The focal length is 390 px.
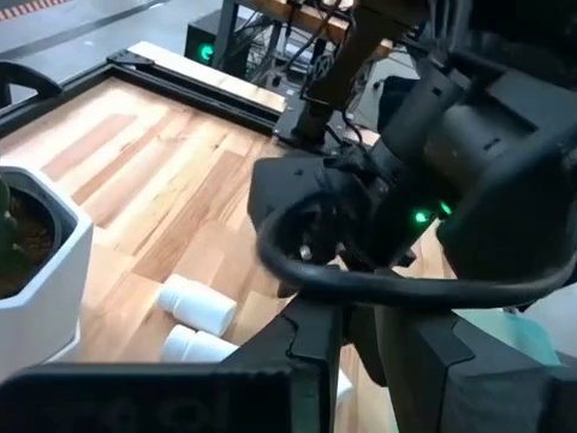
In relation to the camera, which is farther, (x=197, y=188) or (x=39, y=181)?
(x=197, y=188)

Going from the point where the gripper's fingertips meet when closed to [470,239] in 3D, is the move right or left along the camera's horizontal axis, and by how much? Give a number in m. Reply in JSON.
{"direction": "right", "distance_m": 0.043}

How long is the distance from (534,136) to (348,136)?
2.130 ft

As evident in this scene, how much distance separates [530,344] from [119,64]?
0.79 meters

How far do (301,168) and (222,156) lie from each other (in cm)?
44.3

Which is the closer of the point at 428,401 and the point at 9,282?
the point at 428,401

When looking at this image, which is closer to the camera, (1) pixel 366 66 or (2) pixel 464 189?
(2) pixel 464 189

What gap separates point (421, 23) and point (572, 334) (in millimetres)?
2074

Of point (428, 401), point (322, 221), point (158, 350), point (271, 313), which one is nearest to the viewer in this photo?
point (428, 401)

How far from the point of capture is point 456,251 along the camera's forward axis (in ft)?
0.44

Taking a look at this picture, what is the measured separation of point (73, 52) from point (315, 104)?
2.48 metres

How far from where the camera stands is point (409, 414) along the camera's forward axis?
7.2cm

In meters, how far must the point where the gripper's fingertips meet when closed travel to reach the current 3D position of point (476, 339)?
0.05

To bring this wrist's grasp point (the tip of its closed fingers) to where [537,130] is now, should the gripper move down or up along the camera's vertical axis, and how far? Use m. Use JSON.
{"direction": "up", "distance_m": 0.049}

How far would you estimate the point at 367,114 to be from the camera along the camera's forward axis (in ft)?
7.91

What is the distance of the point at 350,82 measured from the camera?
58.9cm

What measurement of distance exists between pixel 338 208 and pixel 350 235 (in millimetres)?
19

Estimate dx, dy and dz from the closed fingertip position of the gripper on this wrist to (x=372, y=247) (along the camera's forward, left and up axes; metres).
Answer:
(0.109, -0.027, 0.003)

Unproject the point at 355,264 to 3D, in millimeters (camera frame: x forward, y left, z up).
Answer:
(221, -39, -27)

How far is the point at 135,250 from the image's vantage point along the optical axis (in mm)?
455

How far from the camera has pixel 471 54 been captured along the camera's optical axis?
15.7 cm

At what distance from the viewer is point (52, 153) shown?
0.54 meters

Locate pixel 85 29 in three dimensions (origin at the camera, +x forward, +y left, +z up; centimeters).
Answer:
(283.2, 139.4, 129.5)

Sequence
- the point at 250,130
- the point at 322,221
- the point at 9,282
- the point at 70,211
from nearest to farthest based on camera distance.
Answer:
the point at 322,221 → the point at 9,282 → the point at 70,211 → the point at 250,130

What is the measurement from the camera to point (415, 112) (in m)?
0.19

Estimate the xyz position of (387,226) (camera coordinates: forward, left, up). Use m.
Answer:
(0.209, -0.054, -0.006)

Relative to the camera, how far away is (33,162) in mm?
513
